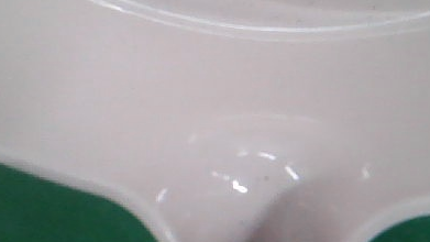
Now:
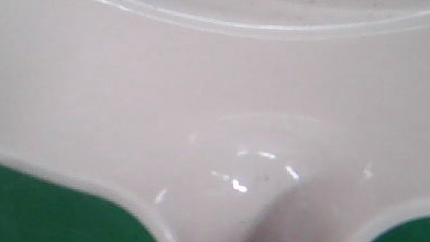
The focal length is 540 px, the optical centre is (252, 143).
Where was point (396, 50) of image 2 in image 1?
[400, 57]
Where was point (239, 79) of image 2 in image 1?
[244, 86]
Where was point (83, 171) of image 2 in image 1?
[88, 176]
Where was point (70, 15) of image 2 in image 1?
[77, 22]
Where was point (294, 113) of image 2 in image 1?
[298, 120]
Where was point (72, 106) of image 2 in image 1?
[78, 112]
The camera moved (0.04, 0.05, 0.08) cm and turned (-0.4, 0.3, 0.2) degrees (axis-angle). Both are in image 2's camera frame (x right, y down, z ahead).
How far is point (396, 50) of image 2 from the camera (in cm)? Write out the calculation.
Match in image 1: (400, 57)
Lens distortion: small
Without the rotation = (400, 57) rotated by (0.4, -0.3, -0.2) degrees = (397, 53)
Shift in y = 53 − 50 = 3 px, too small to triangulate
Estimated depth ≈ 11.7 cm
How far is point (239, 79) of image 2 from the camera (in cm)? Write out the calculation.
Match in image 1: (244, 86)
Lens distortion: small
Without the rotation = (244, 86) rotated by (0.4, -0.3, -0.2) degrees = (241, 82)
Shift in y = 82 − 79 = 3 px, too small to triangulate
Estimated depth ≈ 12.0 cm
